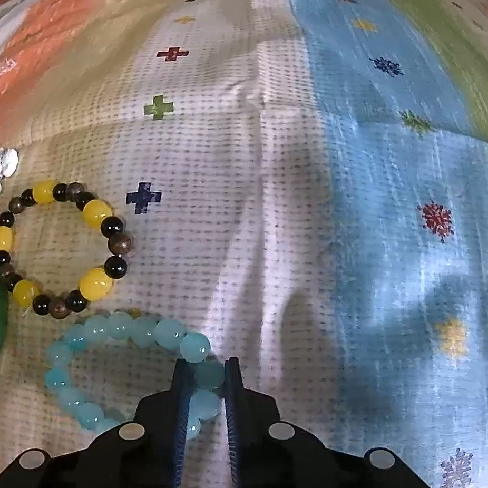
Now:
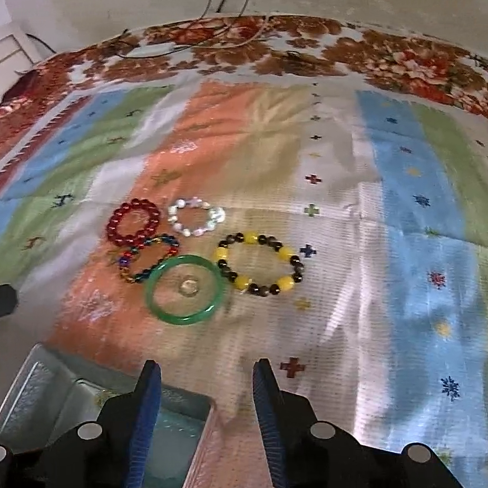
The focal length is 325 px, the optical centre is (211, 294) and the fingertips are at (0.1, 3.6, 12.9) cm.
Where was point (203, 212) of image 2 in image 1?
out of view
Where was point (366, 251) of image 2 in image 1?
[276, 171]
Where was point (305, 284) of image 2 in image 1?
[137, 279]
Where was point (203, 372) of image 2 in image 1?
out of view
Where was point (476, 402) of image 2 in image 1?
out of view
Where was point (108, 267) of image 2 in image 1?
out of view
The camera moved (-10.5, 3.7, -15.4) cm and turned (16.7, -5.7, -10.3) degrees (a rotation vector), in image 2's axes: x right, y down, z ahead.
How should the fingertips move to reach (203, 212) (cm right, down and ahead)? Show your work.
In image 1: out of view, so can't triangulate
Depth ≈ 36.0 cm
Right of the camera ≈ -0.9 cm
Down from the camera ≈ -9.3 cm
From the fingertips = (right, down, depth) − fingertips = (-0.9, -9.3, 36.0) − (0.1, 3.6, 12.9) = (-1.0, -12.9, 23.1) cm
Between the fingers? no
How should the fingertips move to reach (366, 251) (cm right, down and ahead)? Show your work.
In image 1: (276, 171)
Lens distortion: too large to triangulate
Depth ≈ 29.8 cm
Right of the camera ≈ 15.5 cm
Down from the camera ≈ -4.3 cm
From the fingertips = (right, down, depth) − fingertips = (15.5, -4.3, 29.8) − (0.1, 3.6, 12.9) = (15.4, -7.9, 16.9) cm
Between the fingers? no
